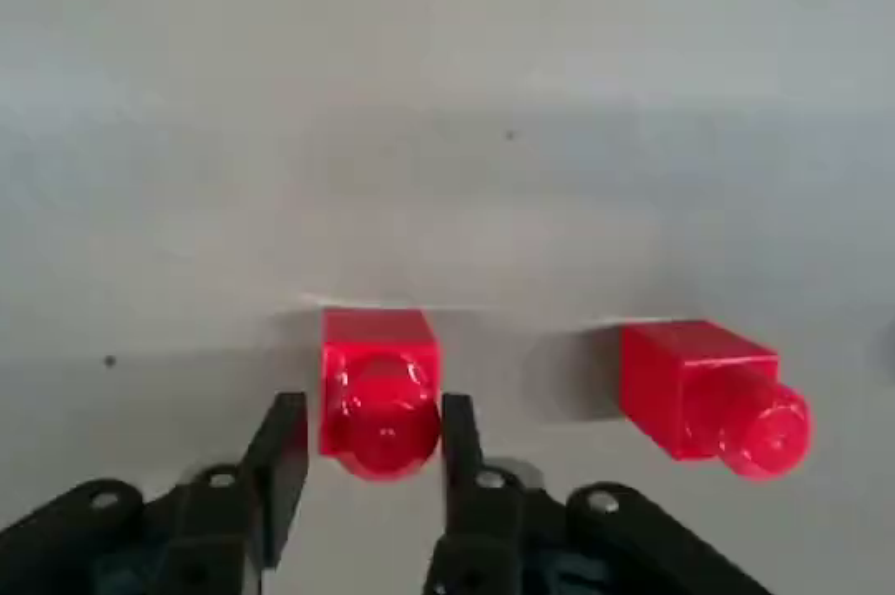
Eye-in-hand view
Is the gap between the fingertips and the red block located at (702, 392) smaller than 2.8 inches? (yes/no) No.
